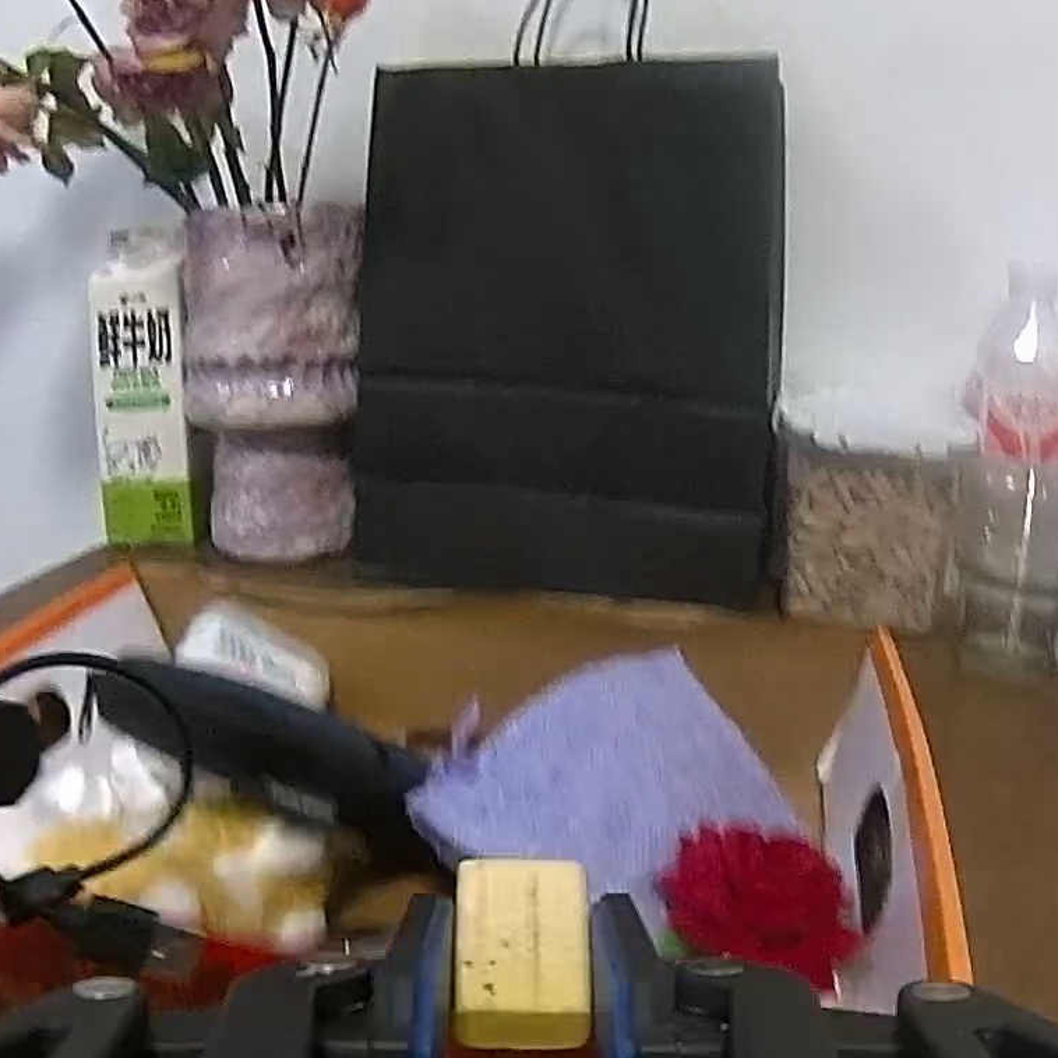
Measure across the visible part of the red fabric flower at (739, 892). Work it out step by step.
Actual size ≈ 5.5 cm
Edge pixels: (667, 870), (853, 927)
Size in the image = √((853 − 667)² + (927 − 870)²) = 195 px
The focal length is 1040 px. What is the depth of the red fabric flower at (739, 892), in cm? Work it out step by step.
Depth = focal length × actual size / size in the image = 1040 × 5.5 / 195 = 29.3 cm
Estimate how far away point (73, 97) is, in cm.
59.9
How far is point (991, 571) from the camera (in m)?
0.556
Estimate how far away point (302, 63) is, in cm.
63.9
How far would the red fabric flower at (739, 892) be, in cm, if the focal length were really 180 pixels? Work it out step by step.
Depth = focal length × actual size / size in the image = 180 × 5.5 / 195 = 5.1 cm
